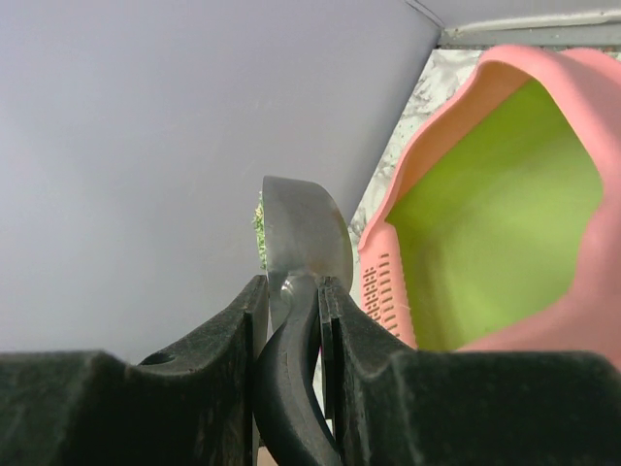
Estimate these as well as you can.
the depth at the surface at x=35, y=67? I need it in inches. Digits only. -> 22.5
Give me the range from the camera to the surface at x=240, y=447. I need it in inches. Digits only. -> 3.3
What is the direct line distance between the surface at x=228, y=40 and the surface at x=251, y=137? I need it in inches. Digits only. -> 6.4
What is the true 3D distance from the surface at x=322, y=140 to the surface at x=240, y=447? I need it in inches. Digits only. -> 27.2
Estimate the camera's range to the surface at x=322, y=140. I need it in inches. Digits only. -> 28.9
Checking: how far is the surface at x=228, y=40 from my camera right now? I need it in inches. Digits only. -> 24.4
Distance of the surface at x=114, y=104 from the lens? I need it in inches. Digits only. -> 24.5
